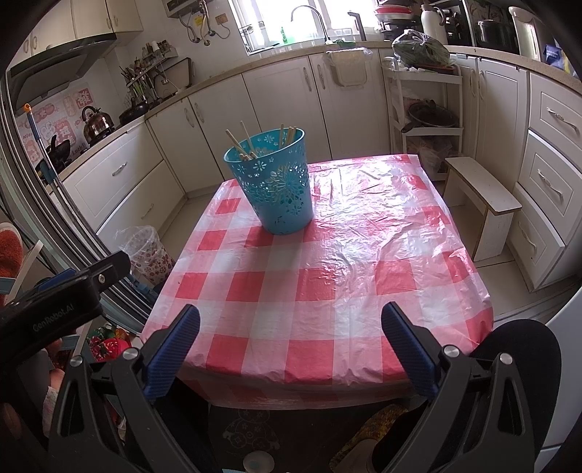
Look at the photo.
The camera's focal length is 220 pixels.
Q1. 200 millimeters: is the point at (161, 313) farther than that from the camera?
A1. Yes

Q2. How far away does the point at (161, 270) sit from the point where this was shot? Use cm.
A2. 97.2 centimeters

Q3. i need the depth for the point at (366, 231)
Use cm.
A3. 35.7 centimeters

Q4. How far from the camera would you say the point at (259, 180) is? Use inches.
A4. 12.5 inches

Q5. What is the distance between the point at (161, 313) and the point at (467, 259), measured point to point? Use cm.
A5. 49.4 centimeters

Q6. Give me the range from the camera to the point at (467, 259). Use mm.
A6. 245 millimeters

